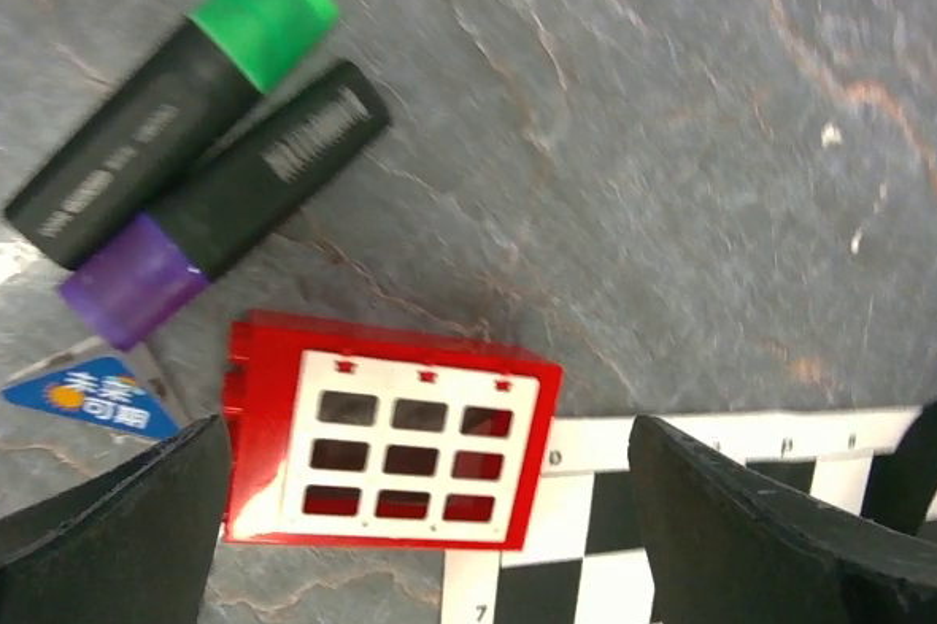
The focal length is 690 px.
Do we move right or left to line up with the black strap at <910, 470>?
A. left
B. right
B
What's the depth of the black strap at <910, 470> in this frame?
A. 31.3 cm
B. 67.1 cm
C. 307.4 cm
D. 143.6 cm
A
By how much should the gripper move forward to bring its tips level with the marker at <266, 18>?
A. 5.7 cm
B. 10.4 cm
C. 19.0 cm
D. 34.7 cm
B
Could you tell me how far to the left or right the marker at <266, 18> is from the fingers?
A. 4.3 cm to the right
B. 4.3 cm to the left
B
